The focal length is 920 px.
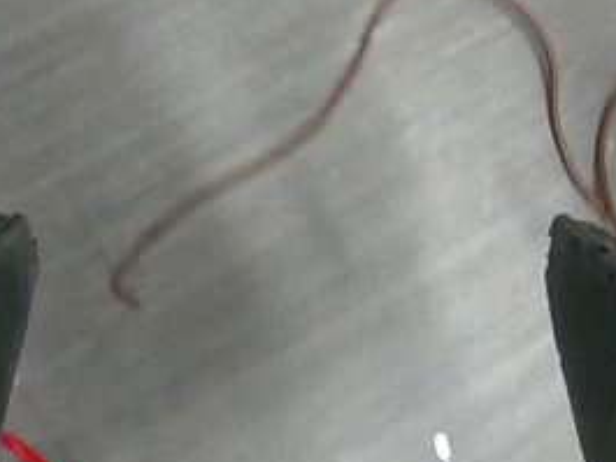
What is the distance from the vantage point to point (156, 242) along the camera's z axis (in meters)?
0.195

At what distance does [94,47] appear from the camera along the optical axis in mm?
188

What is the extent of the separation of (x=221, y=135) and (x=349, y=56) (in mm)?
34

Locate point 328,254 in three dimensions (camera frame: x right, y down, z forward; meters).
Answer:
(0.005, 0.005, 0.204)

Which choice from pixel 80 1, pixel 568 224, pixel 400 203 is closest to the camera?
pixel 568 224

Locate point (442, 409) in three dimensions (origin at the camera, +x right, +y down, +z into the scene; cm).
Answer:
(3.1, 4.0, 21.4)

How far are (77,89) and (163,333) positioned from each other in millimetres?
55

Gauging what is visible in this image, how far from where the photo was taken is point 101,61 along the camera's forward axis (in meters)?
0.189

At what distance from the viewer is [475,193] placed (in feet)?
0.693

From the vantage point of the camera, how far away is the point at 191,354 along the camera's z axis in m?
0.199

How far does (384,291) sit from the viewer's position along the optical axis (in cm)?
20.8

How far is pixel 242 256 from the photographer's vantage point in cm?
20.0

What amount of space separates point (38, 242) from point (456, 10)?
4.16 inches

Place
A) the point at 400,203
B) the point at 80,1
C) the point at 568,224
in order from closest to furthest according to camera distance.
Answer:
1. the point at 568,224
2. the point at 80,1
3. the point at 400,203

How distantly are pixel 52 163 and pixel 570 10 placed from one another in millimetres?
124

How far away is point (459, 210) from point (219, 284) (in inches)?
2.25

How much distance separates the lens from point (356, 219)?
205 mm

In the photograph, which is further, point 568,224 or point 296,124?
point 296,124

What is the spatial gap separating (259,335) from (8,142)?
0.220ft

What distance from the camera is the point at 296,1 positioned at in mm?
198

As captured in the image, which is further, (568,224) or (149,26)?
(149,26)

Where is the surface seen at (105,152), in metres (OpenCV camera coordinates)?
(-0.042, -0.017, 0.191)

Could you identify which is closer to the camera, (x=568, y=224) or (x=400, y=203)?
(x=568, y=224)
